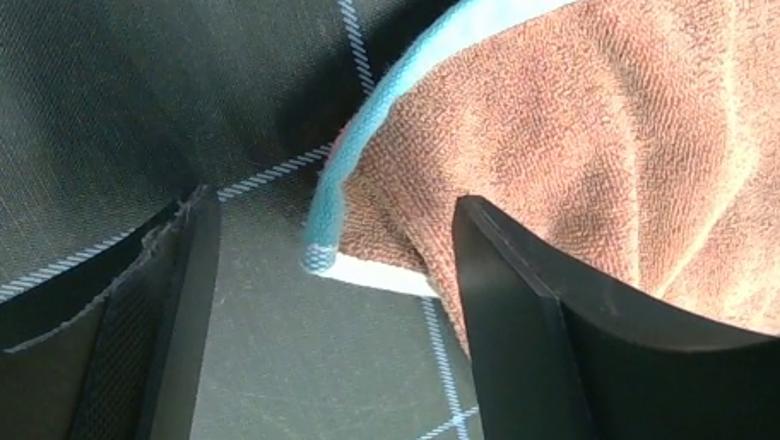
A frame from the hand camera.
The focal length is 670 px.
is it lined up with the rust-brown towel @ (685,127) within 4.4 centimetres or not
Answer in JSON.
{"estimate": false}
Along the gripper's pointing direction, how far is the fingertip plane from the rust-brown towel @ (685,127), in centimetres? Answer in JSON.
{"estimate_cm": 3.9}
